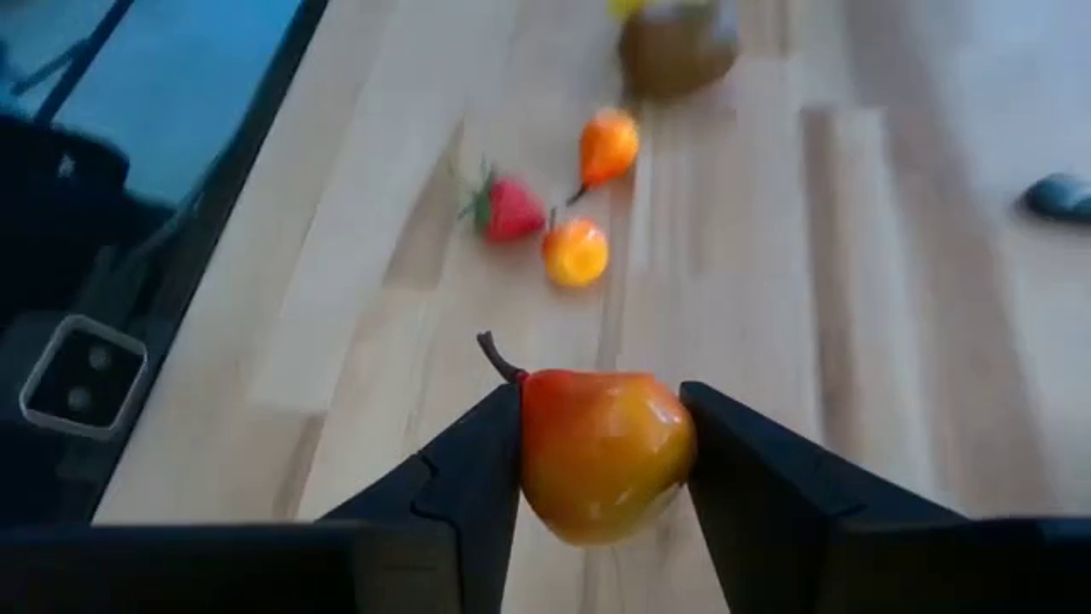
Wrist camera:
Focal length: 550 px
> Given the location of the red-orange pear at (607, 423), what camera-frame translation (left/right, up/down, forward/back) would bring the strawberry at (505, 207) to it? Measure in inches.
right: 1.3 inches; down: 2.6 inches; back: 7.1 inches
> Given a maximum jaw aperture of 2.7 inches, is the strawberry at (505, 207) narrow enough to be grasped between the jaws? Answer yes or no.
yes
